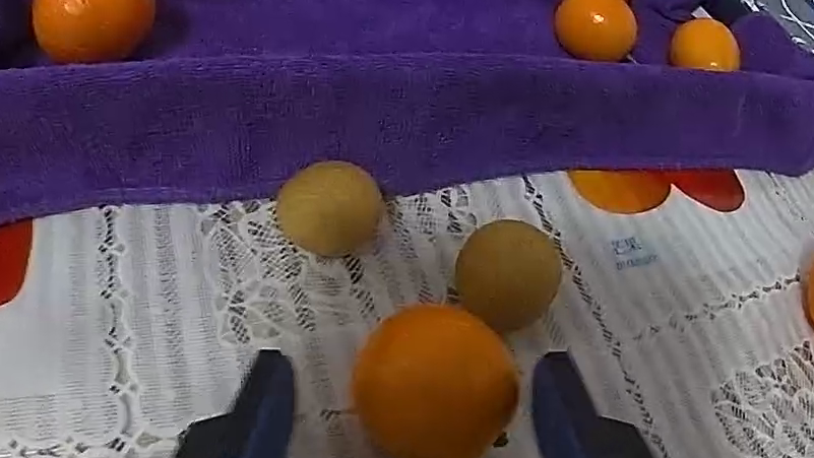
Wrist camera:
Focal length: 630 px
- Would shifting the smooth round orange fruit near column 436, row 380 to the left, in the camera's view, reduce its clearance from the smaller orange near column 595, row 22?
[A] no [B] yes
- A
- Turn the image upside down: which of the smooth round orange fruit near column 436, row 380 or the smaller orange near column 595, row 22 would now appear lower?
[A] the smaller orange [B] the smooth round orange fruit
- A
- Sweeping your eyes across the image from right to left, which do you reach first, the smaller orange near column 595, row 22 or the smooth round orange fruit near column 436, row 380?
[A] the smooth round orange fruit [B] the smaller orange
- B
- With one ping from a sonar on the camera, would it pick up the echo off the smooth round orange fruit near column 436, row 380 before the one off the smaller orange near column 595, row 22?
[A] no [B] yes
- B
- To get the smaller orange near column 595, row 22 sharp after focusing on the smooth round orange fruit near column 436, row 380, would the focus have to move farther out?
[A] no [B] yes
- B
